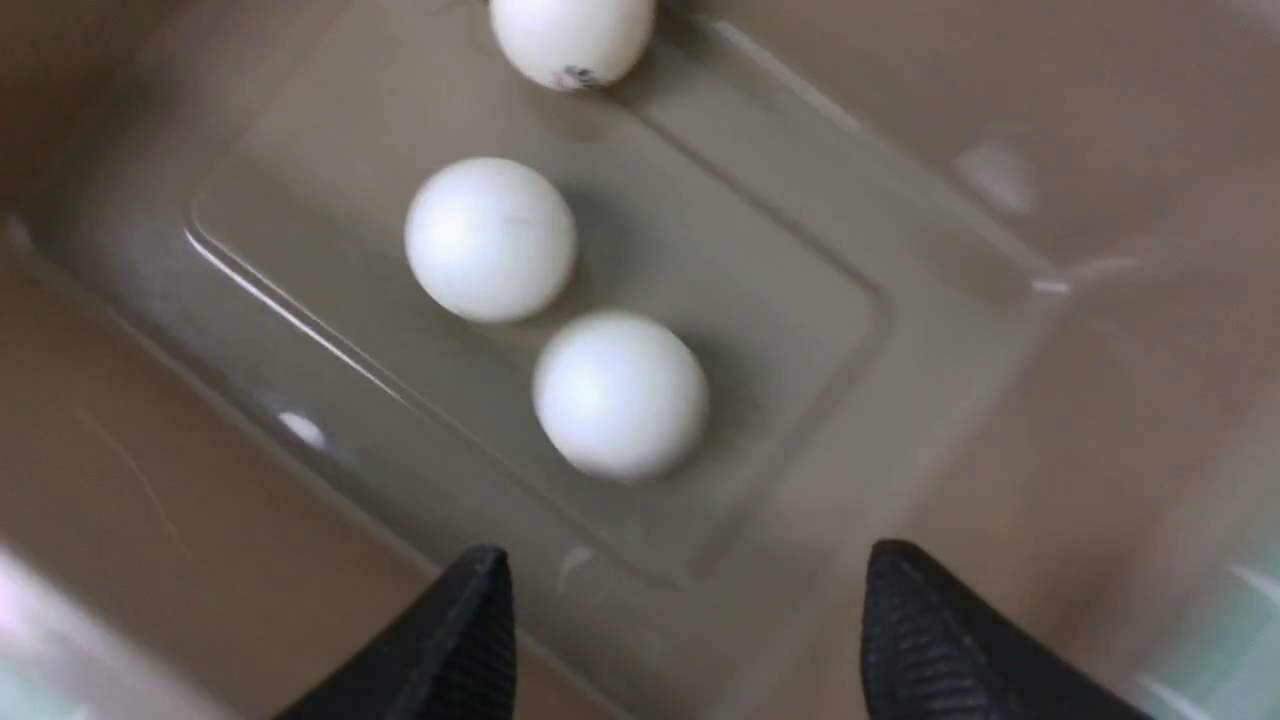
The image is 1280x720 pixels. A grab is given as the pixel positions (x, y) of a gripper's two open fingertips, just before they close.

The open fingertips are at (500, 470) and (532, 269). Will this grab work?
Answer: No

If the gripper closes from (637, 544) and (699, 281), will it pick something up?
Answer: Yes

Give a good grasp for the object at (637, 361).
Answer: [[511, 449], [734, 349]]

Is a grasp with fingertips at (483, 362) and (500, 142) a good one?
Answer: Yes

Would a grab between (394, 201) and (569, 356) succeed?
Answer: No

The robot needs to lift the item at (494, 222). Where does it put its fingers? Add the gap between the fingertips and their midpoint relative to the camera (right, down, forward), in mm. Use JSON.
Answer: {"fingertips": [[404, 327], [600, 184]], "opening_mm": 62, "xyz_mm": [-40, -31, 232]}

